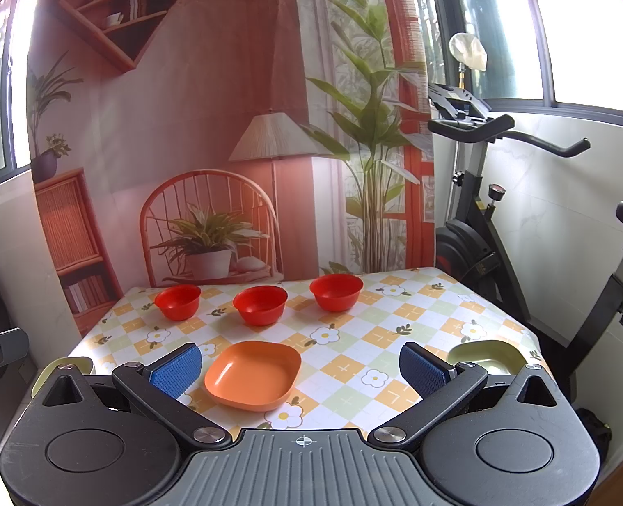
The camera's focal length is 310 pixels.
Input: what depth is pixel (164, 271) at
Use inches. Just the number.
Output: 34.8
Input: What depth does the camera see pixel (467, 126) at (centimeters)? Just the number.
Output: 75.1
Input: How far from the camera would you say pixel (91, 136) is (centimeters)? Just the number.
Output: 65.7
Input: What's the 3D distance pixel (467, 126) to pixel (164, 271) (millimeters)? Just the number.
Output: 1012
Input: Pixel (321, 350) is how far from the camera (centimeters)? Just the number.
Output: 54.6
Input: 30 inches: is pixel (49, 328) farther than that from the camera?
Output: Yes
